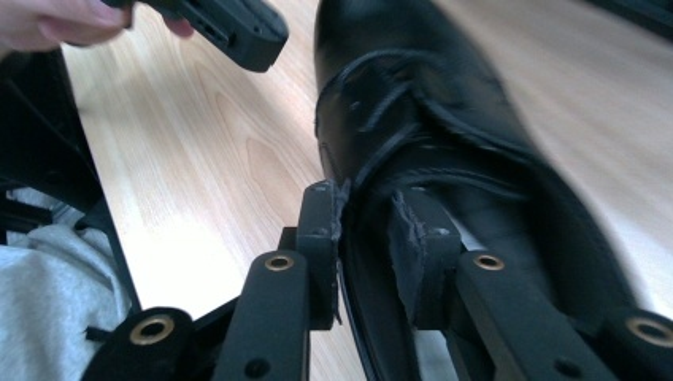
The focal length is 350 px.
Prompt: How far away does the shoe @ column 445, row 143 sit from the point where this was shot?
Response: roughly 94 mm

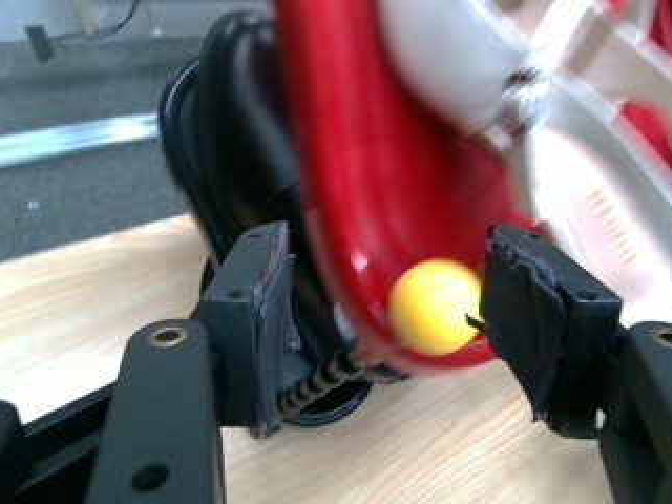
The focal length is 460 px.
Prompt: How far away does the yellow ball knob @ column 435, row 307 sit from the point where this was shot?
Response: roughly 149 mm

